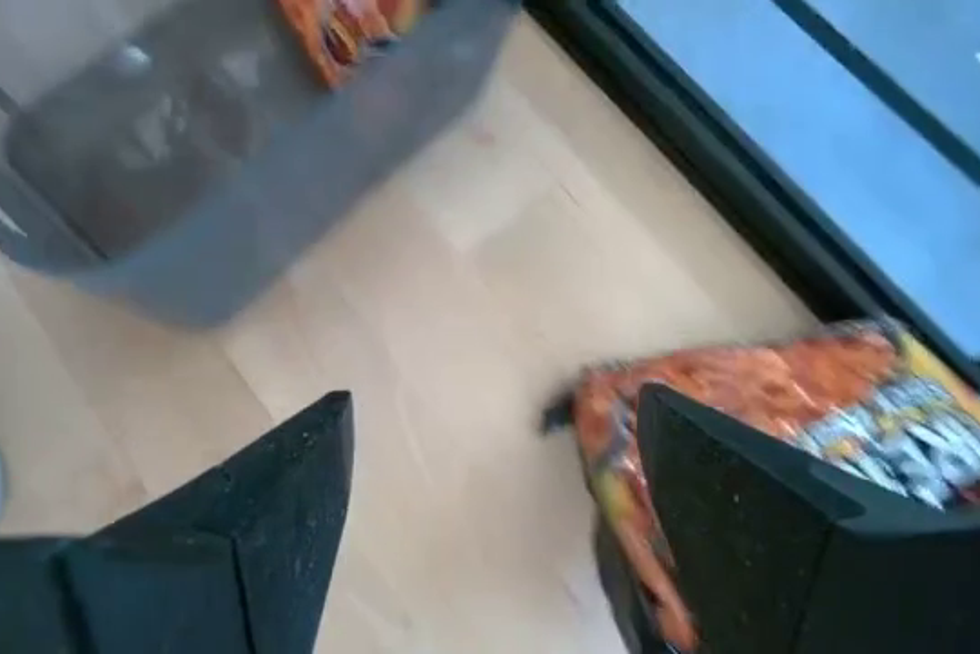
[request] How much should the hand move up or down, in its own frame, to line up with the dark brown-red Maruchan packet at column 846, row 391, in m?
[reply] down 0.024
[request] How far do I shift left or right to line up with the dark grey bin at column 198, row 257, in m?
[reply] left 0.071
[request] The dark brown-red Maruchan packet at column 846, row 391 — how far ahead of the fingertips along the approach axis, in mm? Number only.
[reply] 60
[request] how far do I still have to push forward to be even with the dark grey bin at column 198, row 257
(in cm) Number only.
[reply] 5.4
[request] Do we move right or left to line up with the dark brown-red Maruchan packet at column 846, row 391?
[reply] right
